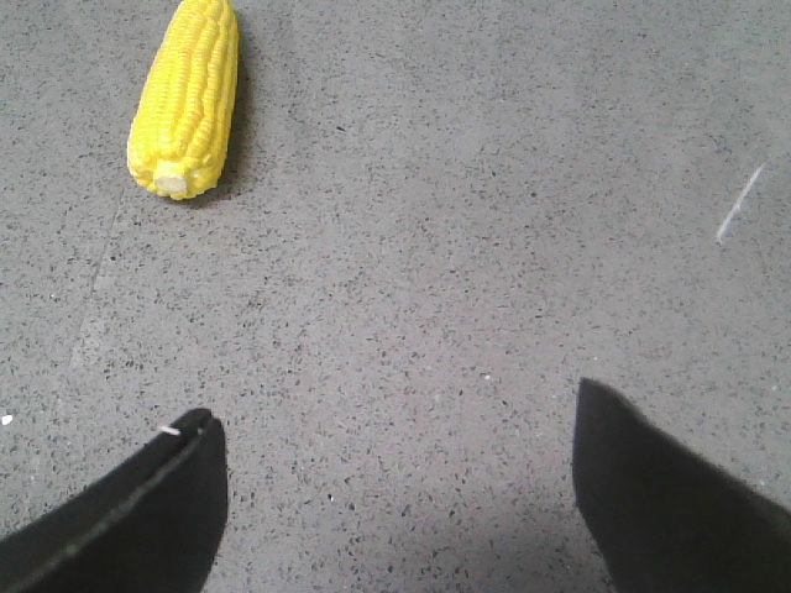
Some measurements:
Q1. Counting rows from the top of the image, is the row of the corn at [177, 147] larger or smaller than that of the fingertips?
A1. The row number is smaller for the corn at [177, 147].

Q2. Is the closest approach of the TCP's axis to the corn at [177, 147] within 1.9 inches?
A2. No

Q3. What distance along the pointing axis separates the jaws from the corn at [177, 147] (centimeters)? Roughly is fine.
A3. 22 centimeters from the fingertips.

